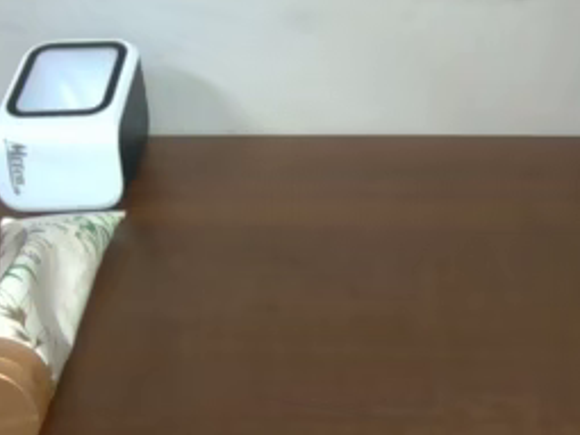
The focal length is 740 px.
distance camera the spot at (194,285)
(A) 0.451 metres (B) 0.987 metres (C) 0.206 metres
(A) 0.451 metres
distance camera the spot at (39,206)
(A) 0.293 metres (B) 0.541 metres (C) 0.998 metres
(B) 0.541 metres
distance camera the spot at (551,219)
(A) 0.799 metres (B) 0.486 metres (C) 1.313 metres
(B) 0.486 metres
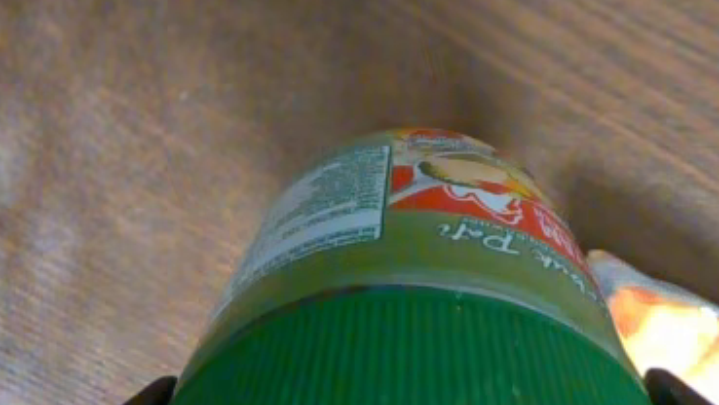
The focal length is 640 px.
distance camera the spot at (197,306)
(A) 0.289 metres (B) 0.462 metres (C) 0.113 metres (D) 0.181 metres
(D) 0.181 metres
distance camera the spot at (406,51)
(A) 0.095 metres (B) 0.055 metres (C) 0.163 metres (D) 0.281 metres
(C) 0.163 metres
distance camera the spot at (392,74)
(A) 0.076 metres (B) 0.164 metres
(B) 0.164 metres
